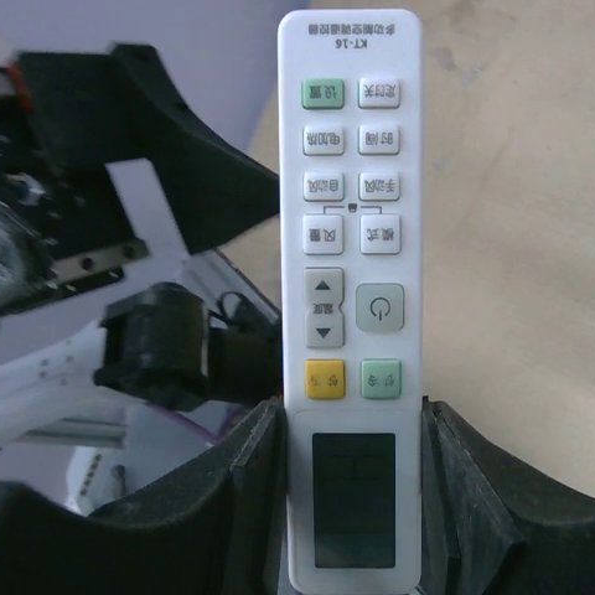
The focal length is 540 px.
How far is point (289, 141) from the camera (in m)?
0.13
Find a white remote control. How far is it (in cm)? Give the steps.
Location: (351, 50)
Edges: (283, 302), (422, 302)
Size in pixels = 422 - 283 = 139 px
Physical size ≈ 3.4 cm
Depth = focal length * physical size / size in pixels = 540 * 3.4 / 139 = 13.2 cm
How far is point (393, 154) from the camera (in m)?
0.13
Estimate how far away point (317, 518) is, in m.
0.14
